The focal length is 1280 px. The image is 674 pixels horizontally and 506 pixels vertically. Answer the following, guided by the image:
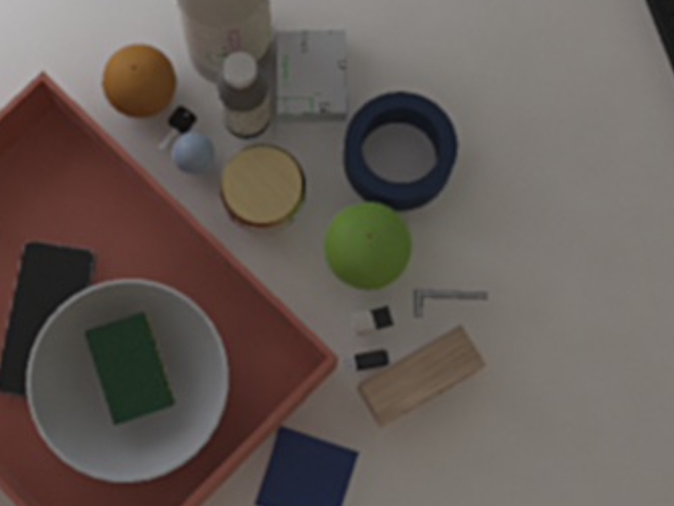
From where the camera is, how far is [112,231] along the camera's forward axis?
1.26 metres

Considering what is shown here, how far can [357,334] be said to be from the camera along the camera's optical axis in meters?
1.23

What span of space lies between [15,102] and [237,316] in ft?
0.99

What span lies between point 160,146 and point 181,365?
225mm

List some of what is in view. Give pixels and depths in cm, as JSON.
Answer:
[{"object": "tile", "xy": [306, 478], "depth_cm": 121.0}]

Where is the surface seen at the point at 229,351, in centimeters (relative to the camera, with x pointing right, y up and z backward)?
(-10.4, -9.5, -123.8)

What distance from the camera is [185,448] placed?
1.18m

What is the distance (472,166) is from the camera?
4.221ft

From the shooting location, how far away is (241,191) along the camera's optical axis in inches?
48.82

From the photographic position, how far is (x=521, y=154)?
4.233 feet

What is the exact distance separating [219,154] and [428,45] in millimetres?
241

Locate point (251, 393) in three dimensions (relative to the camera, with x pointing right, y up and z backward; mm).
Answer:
(-82, -135, -1229)

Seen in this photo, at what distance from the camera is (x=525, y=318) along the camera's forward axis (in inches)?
49.38

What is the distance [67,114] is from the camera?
4.218 ft

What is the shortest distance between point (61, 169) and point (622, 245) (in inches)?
22.05
